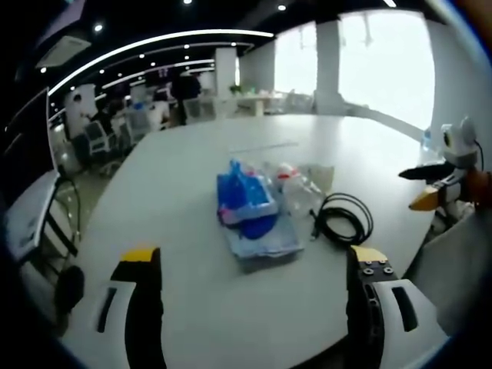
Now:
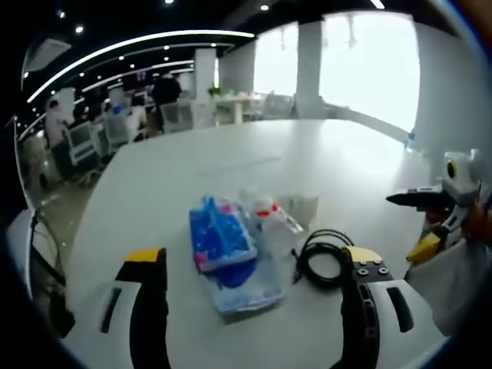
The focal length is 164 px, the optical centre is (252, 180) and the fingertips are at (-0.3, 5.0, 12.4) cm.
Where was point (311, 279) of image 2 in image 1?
[329, 237]
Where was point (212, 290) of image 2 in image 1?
[234, 240]
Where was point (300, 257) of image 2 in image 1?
[318, 216]
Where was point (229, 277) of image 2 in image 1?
[250, 229]
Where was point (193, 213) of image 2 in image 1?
[220, 176]
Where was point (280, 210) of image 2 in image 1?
[300, 175]
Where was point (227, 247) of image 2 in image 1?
[250, 202]
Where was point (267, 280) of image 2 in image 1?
[287, 233]
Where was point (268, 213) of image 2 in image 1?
[288, 176]
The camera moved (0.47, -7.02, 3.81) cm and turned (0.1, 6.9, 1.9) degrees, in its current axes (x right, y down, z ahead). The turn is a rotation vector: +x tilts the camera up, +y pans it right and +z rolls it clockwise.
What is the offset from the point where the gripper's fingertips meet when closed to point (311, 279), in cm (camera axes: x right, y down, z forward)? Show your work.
Match in image 1: (329, 237)
Lens distortion: too large to triangulate
Estimated depth: about 21.5 cm
Right of the camera: about 9.5 cm
Down from the camera: about 16.0 cm
From the fingertips = (right, down, depth) - fingertips = (9.5, 16.0, 21.5) - (-0.3, 5.0, 12.4) = (9.8, 11.0, 9.1) cm
Is that point where the fingertips would close? no
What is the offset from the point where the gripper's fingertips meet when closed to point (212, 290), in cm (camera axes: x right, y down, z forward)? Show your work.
Match in image 1: (234, 240)
Lens distortion: too large to triangulate
Estimated depth: about 20.2 cm
Right of the camera: about -6.1 cm
Down from the camera: about 16.7 cm
From the fingertips = (right, down, depth) - fingertips = (-6.1, 16.7, 20.2) - (-0.3, 5.0, 12.4) = (-5.8, 11.7, 7.8) cm
Is that point where the fingertips would close? no
